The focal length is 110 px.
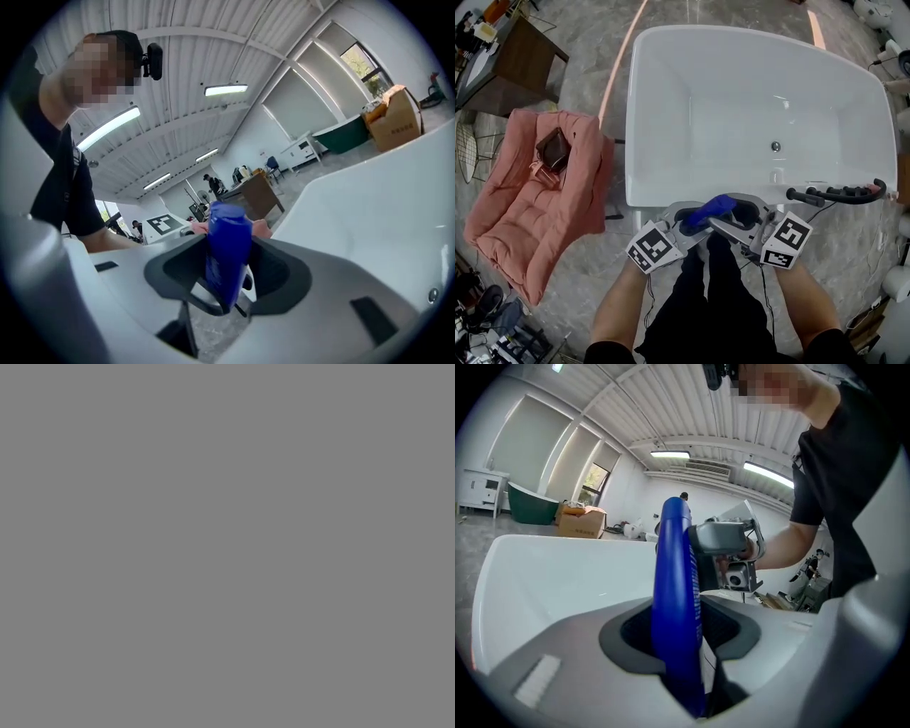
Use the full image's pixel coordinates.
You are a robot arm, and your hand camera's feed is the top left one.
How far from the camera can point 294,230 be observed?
42.6 centimetres

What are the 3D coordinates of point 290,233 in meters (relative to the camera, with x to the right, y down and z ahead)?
(0.268, 0.226, 0.413)

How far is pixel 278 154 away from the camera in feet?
12.126

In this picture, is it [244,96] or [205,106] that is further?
[244,96]

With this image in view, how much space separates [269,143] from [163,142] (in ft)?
11.886

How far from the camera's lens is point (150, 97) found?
134.0cm

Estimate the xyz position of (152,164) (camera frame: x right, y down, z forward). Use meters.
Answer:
(-2.663, -0.657, 3.209)

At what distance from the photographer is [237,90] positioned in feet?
6.783

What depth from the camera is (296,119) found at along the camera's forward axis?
2.672 metres

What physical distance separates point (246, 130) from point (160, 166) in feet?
12.399

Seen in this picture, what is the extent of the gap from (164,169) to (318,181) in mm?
4683

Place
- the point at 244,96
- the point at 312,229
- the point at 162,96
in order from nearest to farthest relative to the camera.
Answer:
1. the point at 312,229
2. the point at 162,96
3. the point at 244,96

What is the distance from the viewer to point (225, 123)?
3933 millimetres

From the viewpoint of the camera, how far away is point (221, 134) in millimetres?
4628

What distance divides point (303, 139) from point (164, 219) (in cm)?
326.2

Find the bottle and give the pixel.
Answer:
(226, 259)

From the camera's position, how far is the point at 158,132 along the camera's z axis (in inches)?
80.50

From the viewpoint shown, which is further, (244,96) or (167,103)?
(244,96)
